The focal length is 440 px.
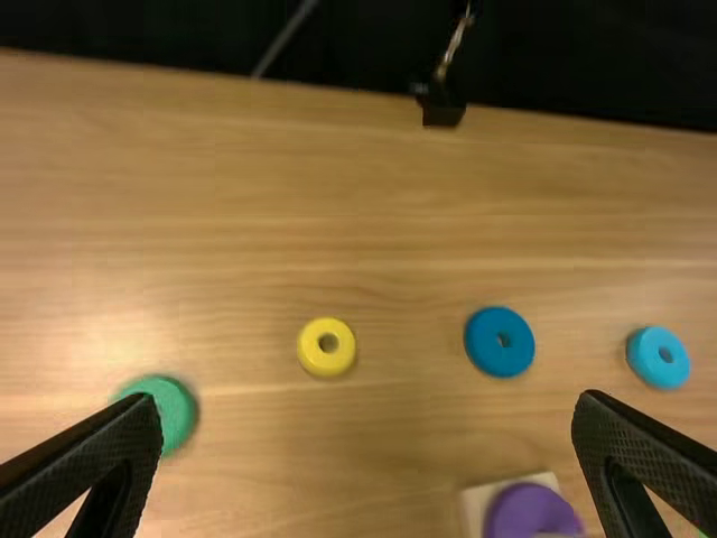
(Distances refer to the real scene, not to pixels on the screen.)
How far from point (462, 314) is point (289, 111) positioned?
29.1cm

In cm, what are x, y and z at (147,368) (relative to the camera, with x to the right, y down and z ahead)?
(-16.3, 7.7, 33.1)

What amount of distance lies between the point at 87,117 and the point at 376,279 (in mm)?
323

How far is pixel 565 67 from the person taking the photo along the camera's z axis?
66.1cm

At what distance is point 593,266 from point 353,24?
391mm

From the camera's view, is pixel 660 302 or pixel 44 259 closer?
pixel 44 259

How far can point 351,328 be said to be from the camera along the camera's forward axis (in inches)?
15.18

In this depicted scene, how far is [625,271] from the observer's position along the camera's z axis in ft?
1.643

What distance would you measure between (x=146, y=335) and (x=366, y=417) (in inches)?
7.33

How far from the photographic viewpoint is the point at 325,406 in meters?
0.350

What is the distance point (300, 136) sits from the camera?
47.7 cm

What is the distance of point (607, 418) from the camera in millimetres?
71

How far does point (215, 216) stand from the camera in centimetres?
40.6

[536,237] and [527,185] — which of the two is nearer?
[536,237]

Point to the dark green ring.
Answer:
[168, 413]

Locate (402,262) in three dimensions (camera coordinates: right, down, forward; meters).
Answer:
(0.040, -0.004, 0.432)

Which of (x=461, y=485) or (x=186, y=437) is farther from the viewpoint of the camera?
(x=461, y=485)

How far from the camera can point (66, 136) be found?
40.8cm
